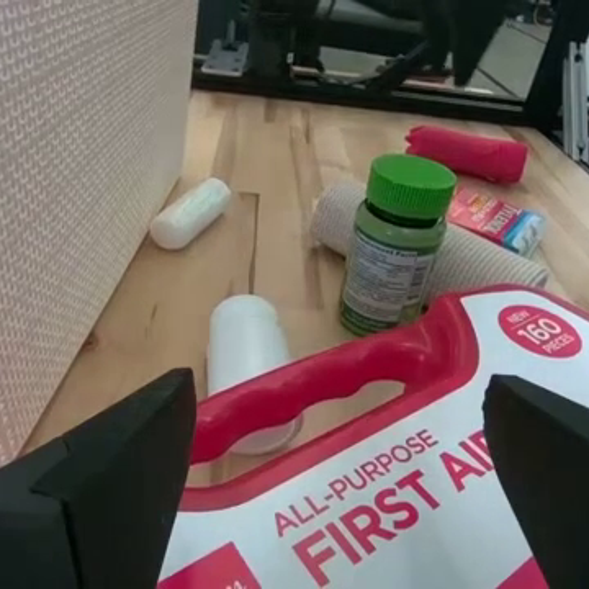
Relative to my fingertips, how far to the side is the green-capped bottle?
right: 0.053 m
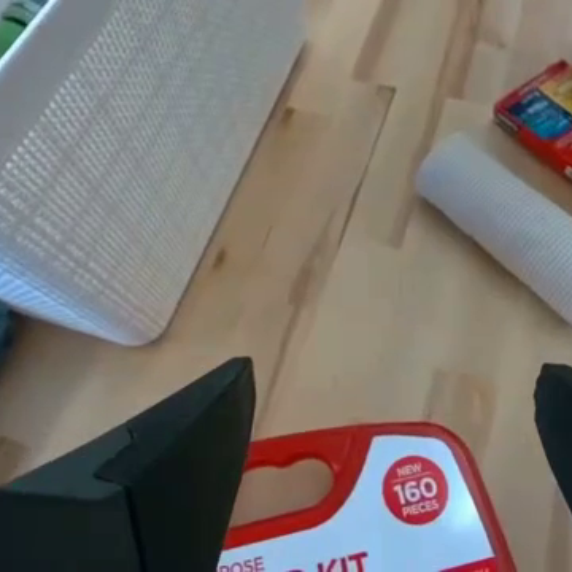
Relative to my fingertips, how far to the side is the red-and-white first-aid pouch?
right: 0.016 m
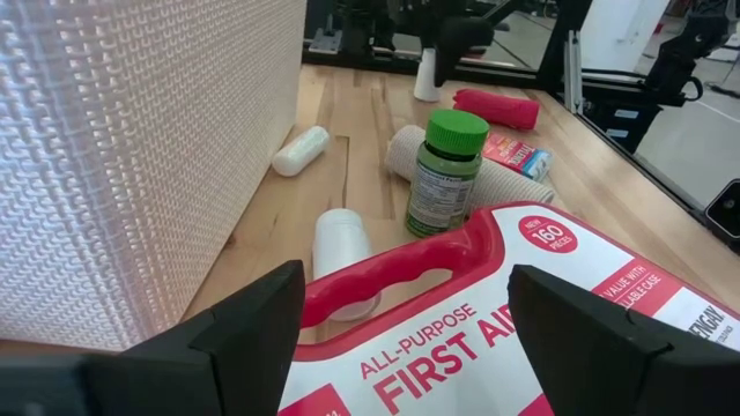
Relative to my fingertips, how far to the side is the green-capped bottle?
right: 0.053 m
